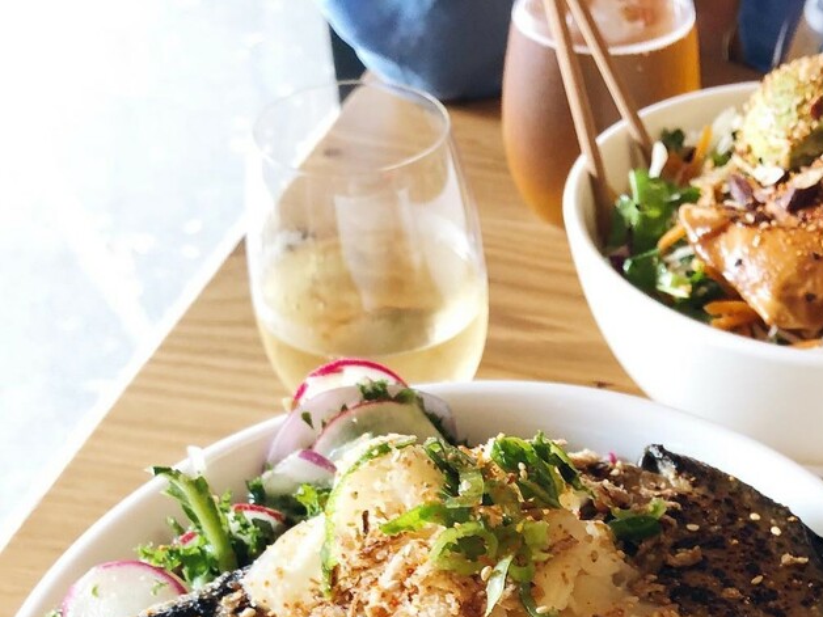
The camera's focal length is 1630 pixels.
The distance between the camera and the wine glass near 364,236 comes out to 52.5 centimeters.
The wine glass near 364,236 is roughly 7.6 centimeters across.
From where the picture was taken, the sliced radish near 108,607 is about 41.7 centimeters away.
